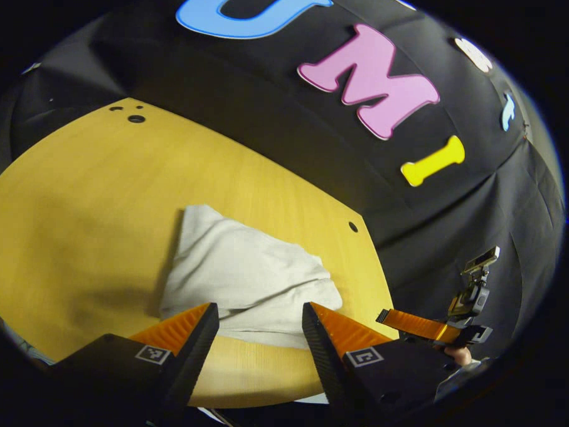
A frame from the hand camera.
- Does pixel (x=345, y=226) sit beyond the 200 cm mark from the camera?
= Nope.
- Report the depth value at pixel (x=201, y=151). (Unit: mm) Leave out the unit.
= 507
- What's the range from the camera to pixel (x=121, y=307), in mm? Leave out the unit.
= 162
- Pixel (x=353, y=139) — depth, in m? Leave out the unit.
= 0.58
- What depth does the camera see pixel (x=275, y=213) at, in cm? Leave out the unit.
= 54
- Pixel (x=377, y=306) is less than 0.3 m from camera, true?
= Nope.
